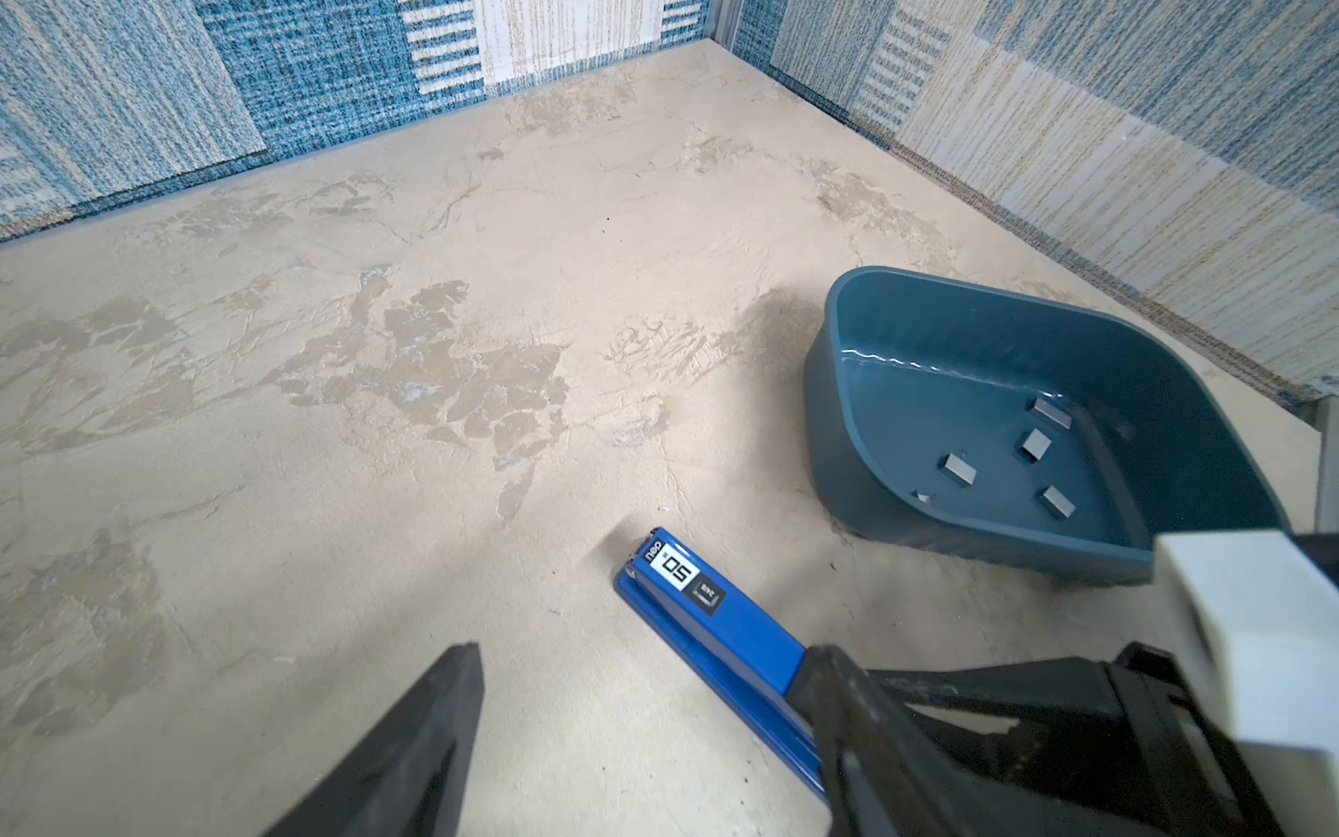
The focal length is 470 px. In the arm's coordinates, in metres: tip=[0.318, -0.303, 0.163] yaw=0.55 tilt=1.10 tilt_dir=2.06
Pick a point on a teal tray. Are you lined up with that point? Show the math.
Teal tray: pixel (870, 464)
Going straight down, the gripper lands at: (600, 726)
Gap right in the image ≈ 0.120 m
Gap up in the image ≈ 0.095 m
Image right, in the arm's axes = (cos(yaw), sin(yaw)) = (cos(0.55), sin(0.55)) = (0.853, 0.523)
Image up, in the arm's axes = (-sin(yaw), cos(yaw)) = (-0.523, 0.853)
Move = gap right × image right + gap up × image up = 0.120 × (0.853, 0.523) + 0.095 × (-0.523, 0.853) = (0.053, 0.144) m
Target = tip + move = (0.318, -0.303) + (0.053, 0.144) = (0.371, -0.159) m
Distance to move = √(0.053² + 0.144²) = 0.153 m
Lined up (within 0.02 m)? 0.153 ≥ 0.02, so no
